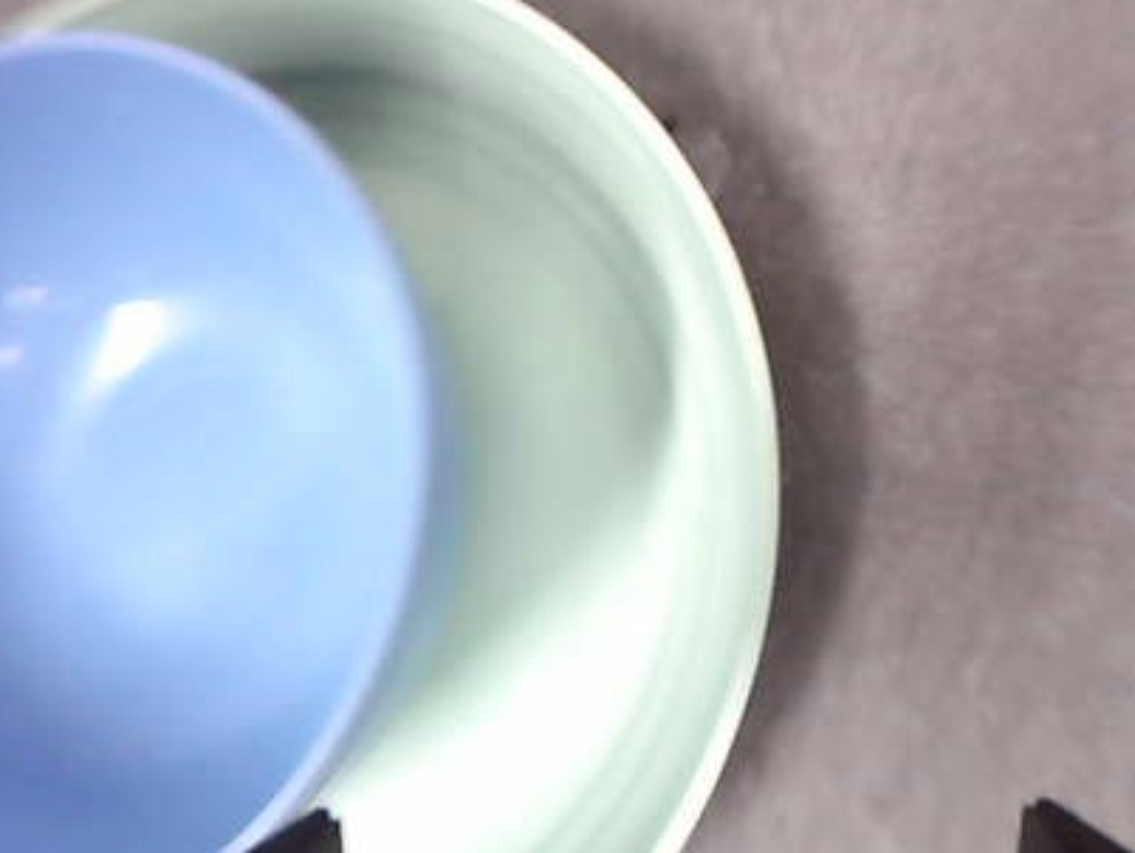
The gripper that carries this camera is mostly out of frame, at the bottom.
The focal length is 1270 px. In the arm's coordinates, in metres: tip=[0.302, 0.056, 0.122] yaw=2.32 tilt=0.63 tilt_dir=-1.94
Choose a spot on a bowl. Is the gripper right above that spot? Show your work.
Bowl: pixel (40, 492)
Going straight down, the gripper lands at: (852, 823)
Offset right in the picture ≈ -0.154 m
Offset up in the picture ≈ 0.060 m
Picture right, in the arm's axes = (cos(yaw), sin(yaw)) = (cos(2.32), sin(2.32)) = (-0.681, 0.732)
Picture up, in the arm's axes = (-sin(yaw), cos(yaw)) = (-0.732, -0.681)
Move = offset right · picture right + offset up · picture up = -0.154 · (-0.681, 0.732) + 0.060 · (-0.732, -0.681) = (0.061, -0.154) m
Target = tip + move = (0.302, 0.056) + (0.061, -0.154) = (0.363, -0.098) m
Length of the move = √(0.061² + (-0.154)²) = 0.166 m
Lined up (within 0.02 m)? 0.166 ≥ 0.02, so no
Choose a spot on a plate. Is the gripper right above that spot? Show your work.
Plate: pixel (605, 518)
Going straight down, the gripper lands at: (852, 823)
Offset right in the picture ≈ -0.040 m
Offset up in the picture ≈ 0.051 m
Picture right, in the arm's axes = (cos(yaw), sin(yaw)) = (cos(2.32), sin(2.32)) = (-0.681, 0.732)
Picture up, in the arm's axes = (-sin(yaw), cos(yaw)) = (-0.732, -0.681)
Move = offset right · picture right + offset up · picture up = -0.040 · (-0.681, 0.732) + 0.051 · (-0.732, -0.681) = (-0.010, -0.064) m
Target = tip + move = (0.302, 0.056) + (-0.010, -0.064) = (0.292, -0.008) m
Length of the move = √((-0.010)² + (-0.064)²) = 0.065 m
Lined up (within 0.02 m)? 0.065 ≥ 0.02, so no
